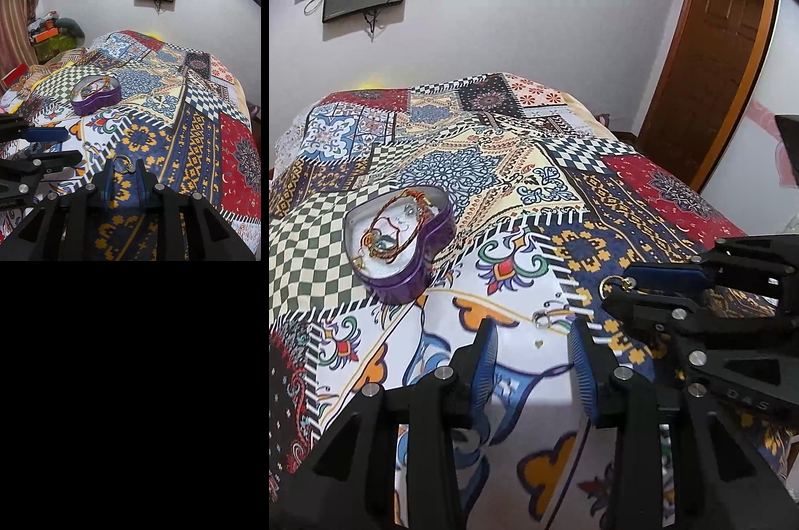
* **farther from camera (the spot at pixel 219,112 vs the spot at pixel 212,158):** spot at pixel 219,112
* **the patchwork bedspread at 197,120 depth (mm):** 192
* **farther from lens, the spot at pixel 124,205 or the spot at pixel 81,140:** spot at pixel 81,140
* **the patchwork bedspread at 197,120 distance from the spot at pixel 212,158 (mm):** 71
* **camera-to-spot at pixel 207,153 distance (mm):** 152
* **depth of the spot at pixel 112,110 (mm):** 179
* **depth to the spot at pixel 141,114 (mm):** 175
